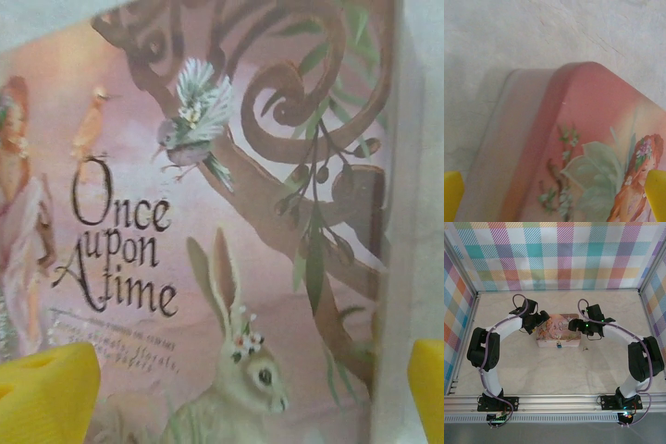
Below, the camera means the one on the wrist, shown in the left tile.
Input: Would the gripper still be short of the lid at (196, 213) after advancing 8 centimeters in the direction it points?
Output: Nope
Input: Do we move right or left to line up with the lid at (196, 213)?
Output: Left
